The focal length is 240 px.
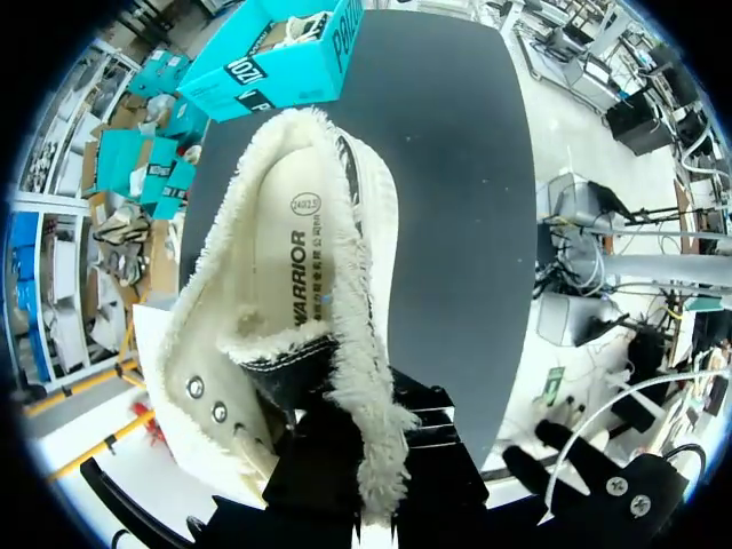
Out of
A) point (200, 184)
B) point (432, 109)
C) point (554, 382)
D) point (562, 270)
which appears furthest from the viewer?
point (554, 382)

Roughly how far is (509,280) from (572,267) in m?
0.884

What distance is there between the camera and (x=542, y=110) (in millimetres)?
956

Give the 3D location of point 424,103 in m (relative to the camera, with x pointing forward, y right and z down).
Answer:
(0.345, 0.095, -0.323)

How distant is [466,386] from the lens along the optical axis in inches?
14.57

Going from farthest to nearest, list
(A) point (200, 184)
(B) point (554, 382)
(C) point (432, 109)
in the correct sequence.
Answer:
1. (B) point (554, 382)
2. (A) point (200, 184)
3. (C) point (432, 109)

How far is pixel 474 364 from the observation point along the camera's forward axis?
367mm

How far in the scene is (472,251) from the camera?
0.356 metres

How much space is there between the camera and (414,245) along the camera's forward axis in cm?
36.2

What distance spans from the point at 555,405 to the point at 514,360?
1.437m

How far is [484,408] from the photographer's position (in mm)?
371

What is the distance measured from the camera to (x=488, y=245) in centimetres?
35.4

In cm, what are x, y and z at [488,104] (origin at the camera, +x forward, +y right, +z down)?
(33.6, 22.7, -34.4)

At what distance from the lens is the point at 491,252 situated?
354 millimetres

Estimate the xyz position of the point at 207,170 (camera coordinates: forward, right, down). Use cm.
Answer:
(37.7, -34.2, -22.9)

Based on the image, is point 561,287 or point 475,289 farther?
point 561,287

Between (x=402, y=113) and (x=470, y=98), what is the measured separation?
148mm

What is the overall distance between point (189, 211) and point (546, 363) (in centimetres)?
170.5

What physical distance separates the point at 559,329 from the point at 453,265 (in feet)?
2.839

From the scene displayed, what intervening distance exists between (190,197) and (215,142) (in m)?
0.130

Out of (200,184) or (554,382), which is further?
(554,382)

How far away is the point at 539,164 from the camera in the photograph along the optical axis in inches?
38.96

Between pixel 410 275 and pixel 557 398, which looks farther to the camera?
pixel 557 398
